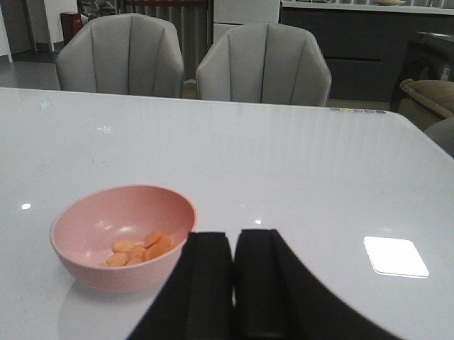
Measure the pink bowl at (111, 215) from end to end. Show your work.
True size ~ 12.5 cm
Edges: (60, 260), (196, 215)
Apparent size = sqrt((196 - 60)**2 + (260 - 215)**2) = 143 px
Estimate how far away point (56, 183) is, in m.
0.507
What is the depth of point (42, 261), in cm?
36.5
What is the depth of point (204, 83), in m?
1.257
